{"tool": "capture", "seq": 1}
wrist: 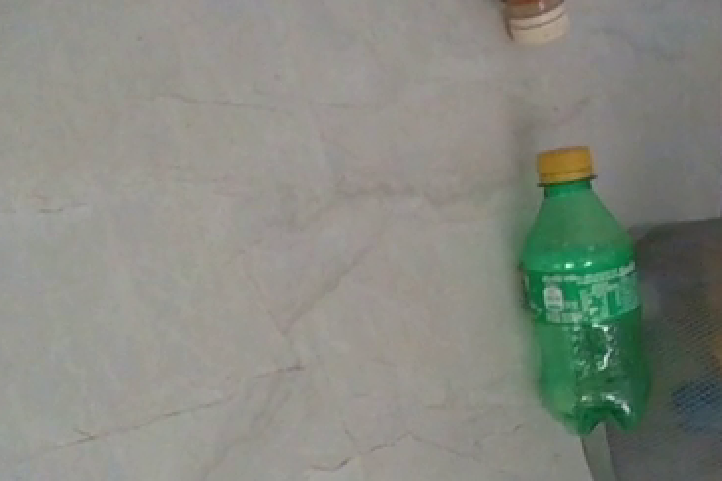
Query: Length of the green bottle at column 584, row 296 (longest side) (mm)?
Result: 156 mm
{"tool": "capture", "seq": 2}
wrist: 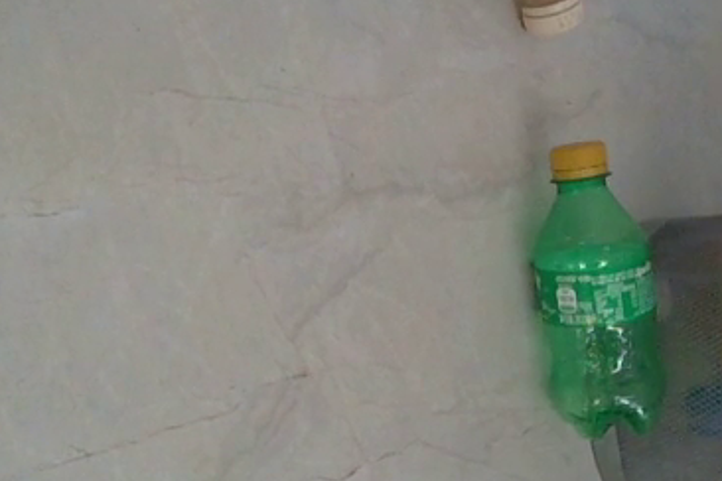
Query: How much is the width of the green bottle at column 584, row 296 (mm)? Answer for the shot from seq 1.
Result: 61 mm
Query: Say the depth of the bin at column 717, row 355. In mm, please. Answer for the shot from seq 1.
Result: 438 mm
